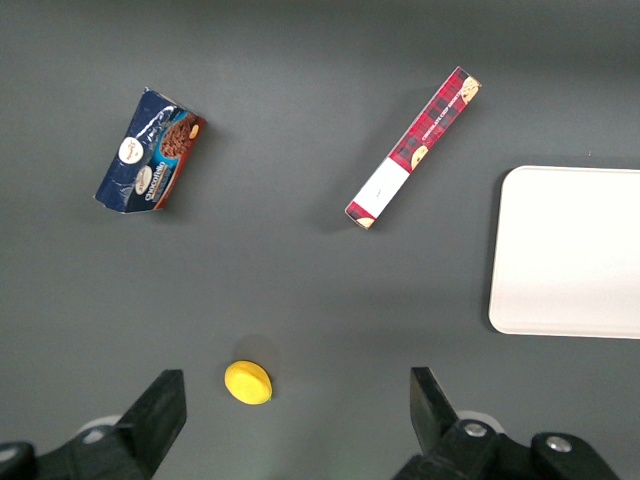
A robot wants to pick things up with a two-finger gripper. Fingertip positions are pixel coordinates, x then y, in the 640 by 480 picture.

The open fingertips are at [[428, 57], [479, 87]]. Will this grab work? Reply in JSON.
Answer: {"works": false, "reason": "off_balance"}

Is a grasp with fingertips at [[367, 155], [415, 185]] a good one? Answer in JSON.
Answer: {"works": true}

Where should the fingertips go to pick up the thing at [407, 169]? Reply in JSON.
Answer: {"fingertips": [[389, 139], [422, 165]]}

